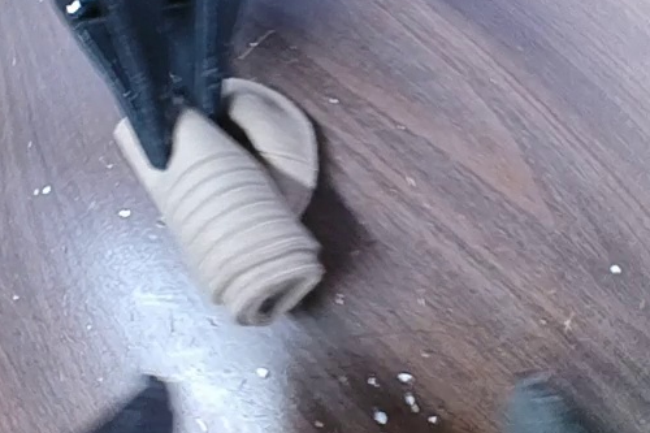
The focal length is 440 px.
From the hand's current position, the tan sock at (x=254, y=255) is to the left.
In the gripper's forward direction, the gap from the tips to the tan sock at (x=254, y=255) measures 3 centimeters.
To point right at the tan sock at (x=254, y=255), the image-frame shift for the gripper is up.
